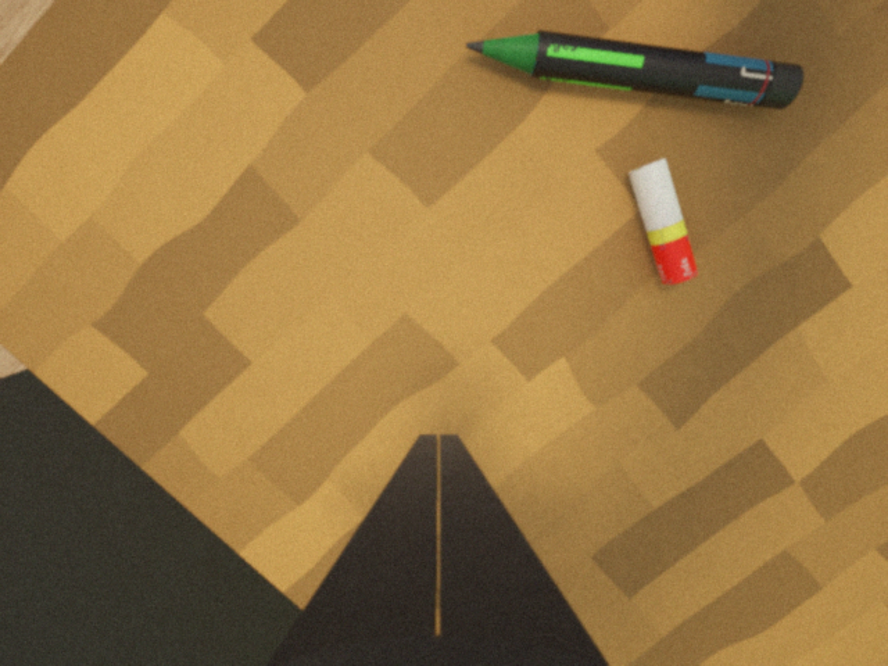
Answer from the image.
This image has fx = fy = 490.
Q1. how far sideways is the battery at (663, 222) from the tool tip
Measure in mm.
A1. right 91 millimetres

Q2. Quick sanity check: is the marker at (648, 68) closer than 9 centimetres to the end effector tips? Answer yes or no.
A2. no

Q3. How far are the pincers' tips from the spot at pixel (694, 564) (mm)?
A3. 187 millimetres

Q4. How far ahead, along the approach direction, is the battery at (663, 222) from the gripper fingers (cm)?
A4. 7.1 centimetres

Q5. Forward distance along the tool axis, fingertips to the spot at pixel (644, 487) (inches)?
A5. 3.4 inches

